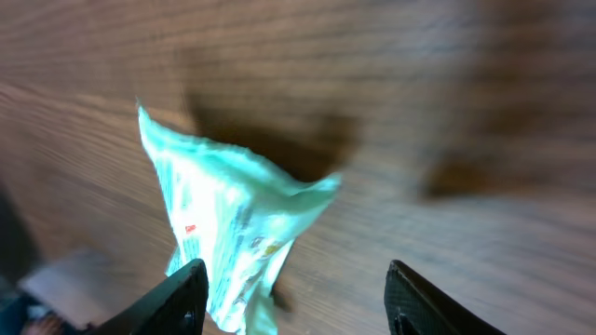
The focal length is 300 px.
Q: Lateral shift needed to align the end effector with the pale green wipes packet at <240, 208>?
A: Probably 1.9 cm to the left.
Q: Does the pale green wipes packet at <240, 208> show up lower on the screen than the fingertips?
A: Nope.
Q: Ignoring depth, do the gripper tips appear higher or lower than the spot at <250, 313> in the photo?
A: In the photo, the gripper tips appear higher than the spot at <250, 313>.
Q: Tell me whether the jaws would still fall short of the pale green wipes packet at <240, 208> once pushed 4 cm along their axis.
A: Nope
